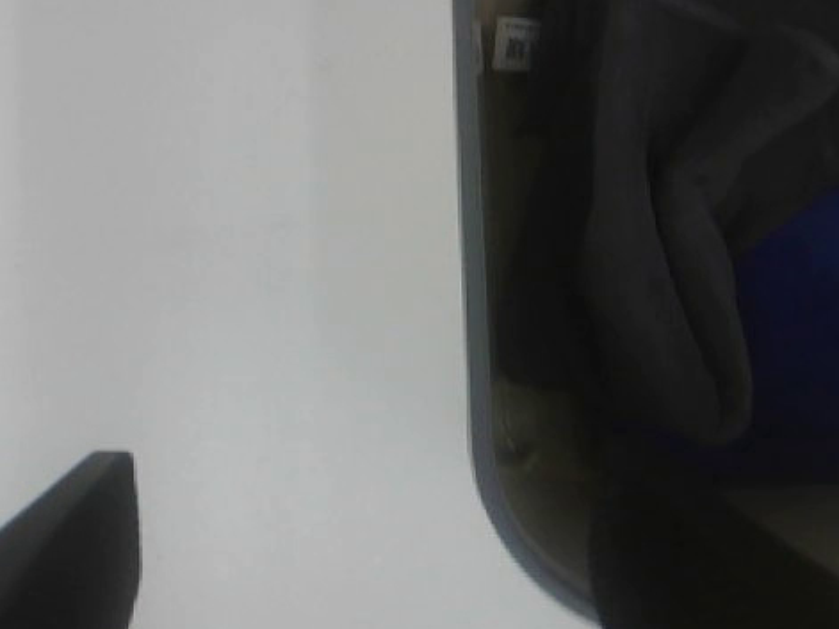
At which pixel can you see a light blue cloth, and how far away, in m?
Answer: I don't see the light blue cloth anywhere in the frame.
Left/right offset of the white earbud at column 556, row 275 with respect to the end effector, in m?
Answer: This photo doesn't show any white earbud.
